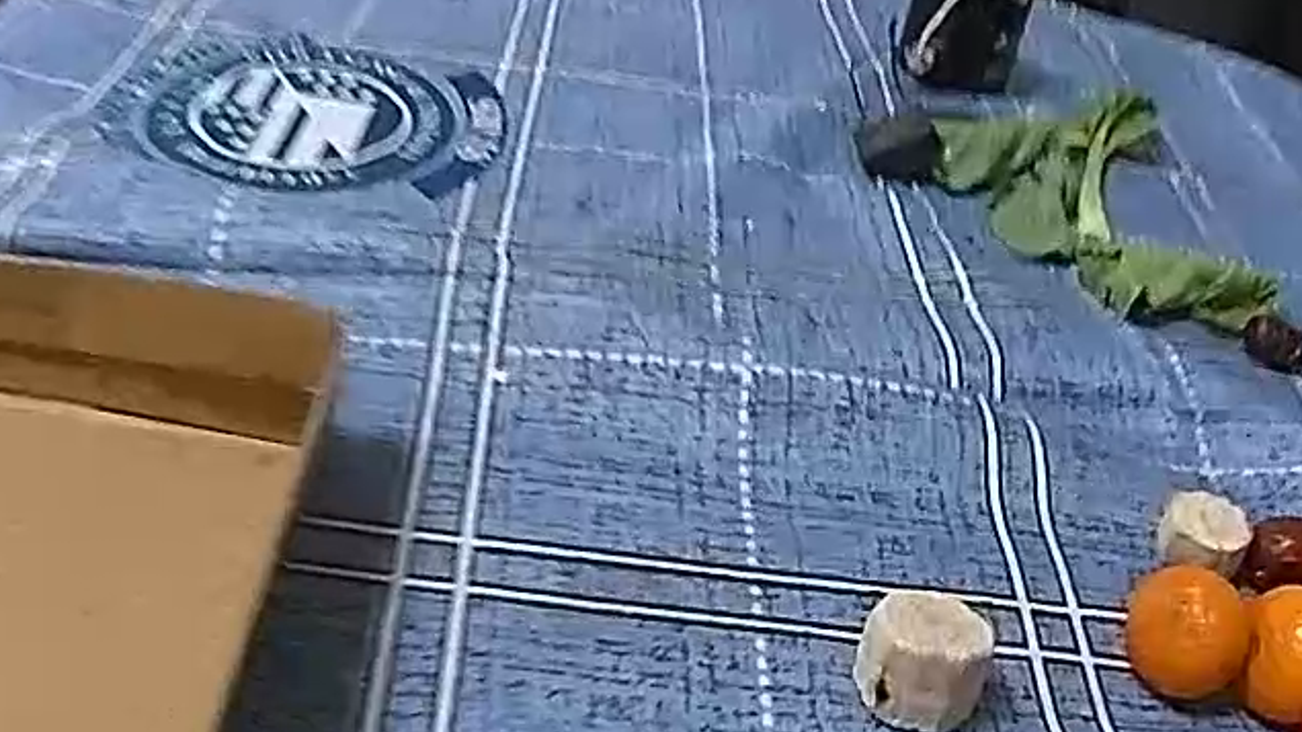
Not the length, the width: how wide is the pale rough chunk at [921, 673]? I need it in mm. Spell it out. thirty millimetres
